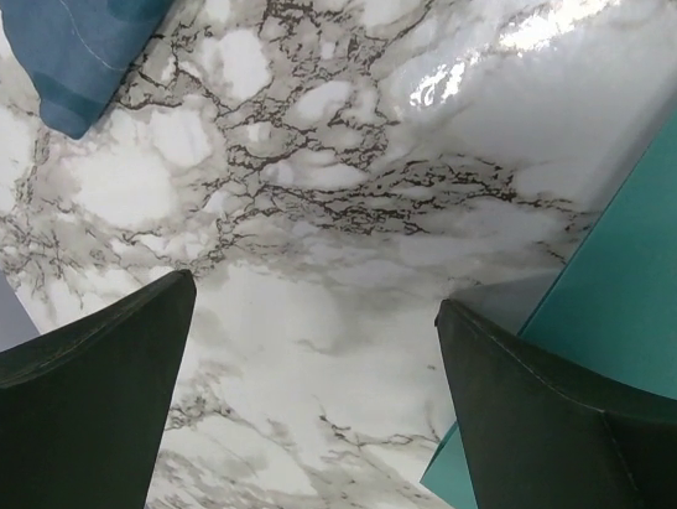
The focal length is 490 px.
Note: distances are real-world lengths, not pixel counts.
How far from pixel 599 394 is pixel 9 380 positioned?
9.5cm

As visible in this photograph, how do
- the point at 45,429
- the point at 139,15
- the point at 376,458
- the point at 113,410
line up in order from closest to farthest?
the point at 45,429 → the point at 113,410 → the point at 139,15 → the point at 376,458

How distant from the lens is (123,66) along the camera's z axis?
0.172 metres

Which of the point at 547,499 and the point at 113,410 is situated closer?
the point at 547,499

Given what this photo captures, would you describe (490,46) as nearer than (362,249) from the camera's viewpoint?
Yes

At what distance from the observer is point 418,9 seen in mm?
120

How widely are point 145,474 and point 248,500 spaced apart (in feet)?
0.615

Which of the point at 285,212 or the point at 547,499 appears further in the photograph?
the point at 285,212

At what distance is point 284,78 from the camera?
15.0 cm

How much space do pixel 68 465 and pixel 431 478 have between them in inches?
5.29

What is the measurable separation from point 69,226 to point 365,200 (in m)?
0.189

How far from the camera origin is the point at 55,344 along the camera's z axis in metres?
0.094

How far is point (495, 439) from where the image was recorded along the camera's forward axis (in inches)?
4.04

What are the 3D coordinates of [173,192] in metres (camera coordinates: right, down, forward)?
(-0.069, -0.026, 0.201)

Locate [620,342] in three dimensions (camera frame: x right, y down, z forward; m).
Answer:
(0.069, 0.022, 0.120)

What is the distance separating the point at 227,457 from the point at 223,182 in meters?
0.170

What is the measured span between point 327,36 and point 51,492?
124 mm

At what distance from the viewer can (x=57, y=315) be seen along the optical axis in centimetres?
32.0

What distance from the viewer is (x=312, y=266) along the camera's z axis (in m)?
0.176

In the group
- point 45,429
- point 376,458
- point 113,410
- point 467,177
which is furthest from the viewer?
point 376,458

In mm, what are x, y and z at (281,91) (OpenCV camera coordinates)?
(-18, -51, 152)

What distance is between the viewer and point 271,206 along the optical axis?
174 mm

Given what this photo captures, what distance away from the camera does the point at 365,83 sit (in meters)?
0.136
